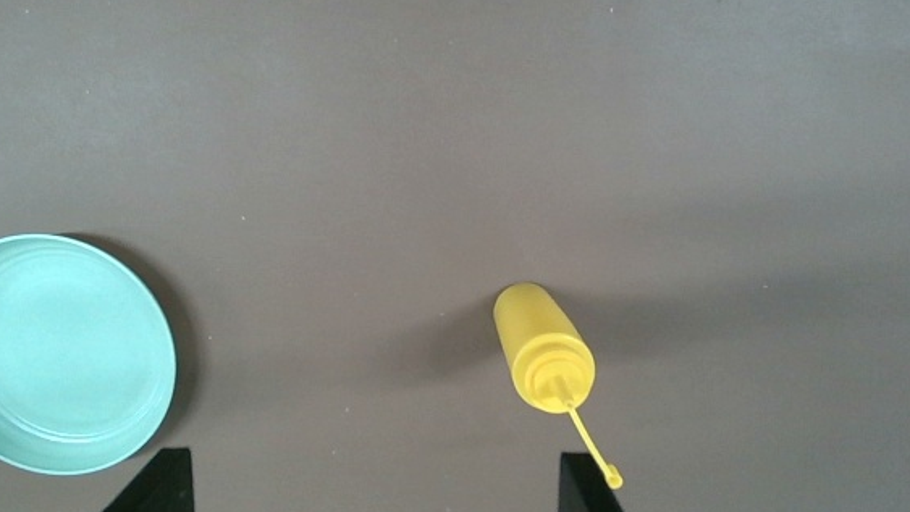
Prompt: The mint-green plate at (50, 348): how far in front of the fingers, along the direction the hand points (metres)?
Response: approx. 0.34 metres

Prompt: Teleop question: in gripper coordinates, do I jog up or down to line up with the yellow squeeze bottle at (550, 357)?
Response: down

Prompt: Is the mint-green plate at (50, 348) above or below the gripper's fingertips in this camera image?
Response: above

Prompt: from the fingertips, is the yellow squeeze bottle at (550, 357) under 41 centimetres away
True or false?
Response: true

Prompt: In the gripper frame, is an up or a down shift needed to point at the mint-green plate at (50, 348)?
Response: down

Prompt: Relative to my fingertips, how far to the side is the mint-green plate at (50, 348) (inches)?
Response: 11 inches left

